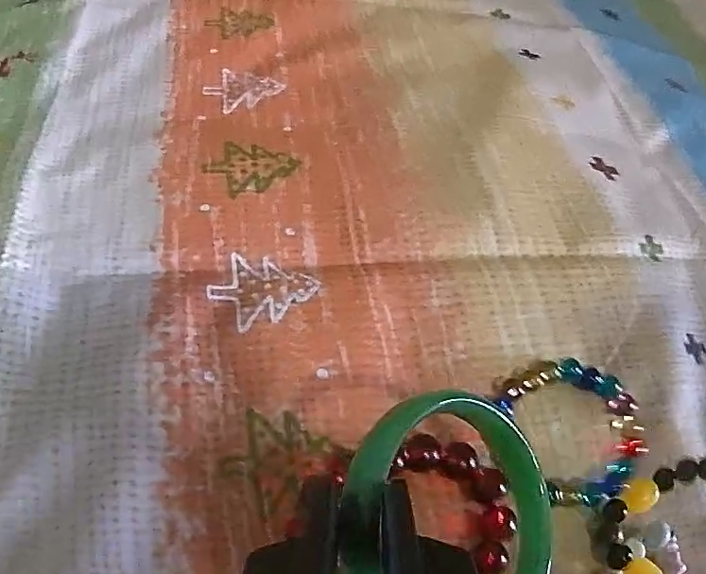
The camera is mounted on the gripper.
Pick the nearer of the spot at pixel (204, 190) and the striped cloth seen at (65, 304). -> Between the spot at pixel (204, 190) and the striped cloth seen at (65, 304), the one that comes first in depth is the striped cloth seen at (65, 304).
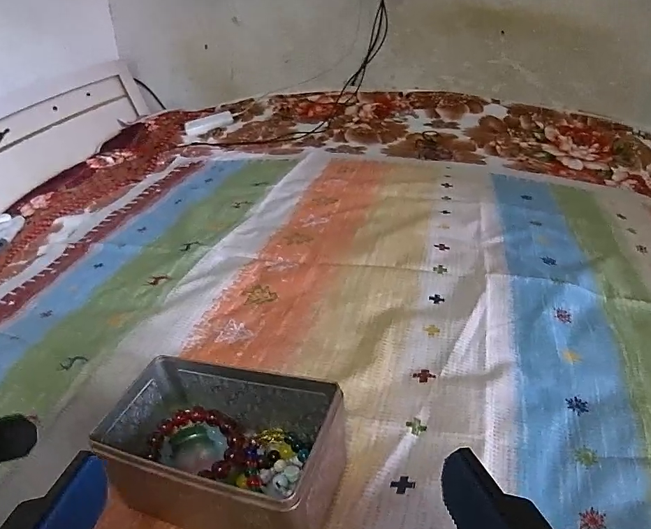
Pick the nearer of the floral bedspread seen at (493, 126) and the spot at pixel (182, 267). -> Between the floral bedspread seen at (493, 126) and the spot at pixel (182, 267), the one that comes first in depth is the spot at pixel (182, 267).
